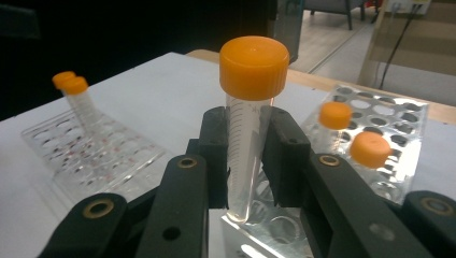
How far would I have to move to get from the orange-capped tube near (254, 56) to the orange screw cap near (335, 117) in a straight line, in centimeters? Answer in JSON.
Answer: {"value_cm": 11.8}
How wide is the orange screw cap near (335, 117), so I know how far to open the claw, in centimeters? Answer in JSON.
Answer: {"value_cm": 1.9}
